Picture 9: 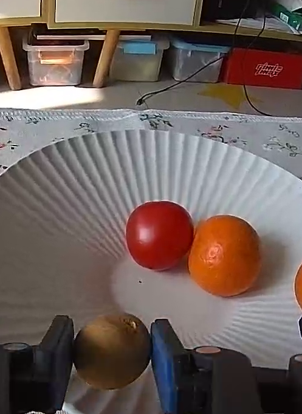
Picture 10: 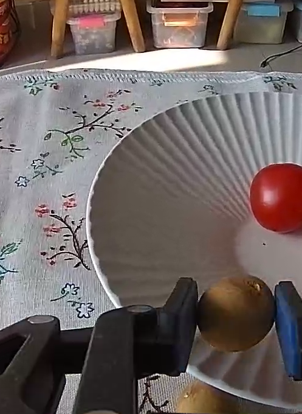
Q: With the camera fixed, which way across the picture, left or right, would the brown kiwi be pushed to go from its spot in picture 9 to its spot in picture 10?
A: right
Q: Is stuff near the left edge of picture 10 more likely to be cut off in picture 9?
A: yes
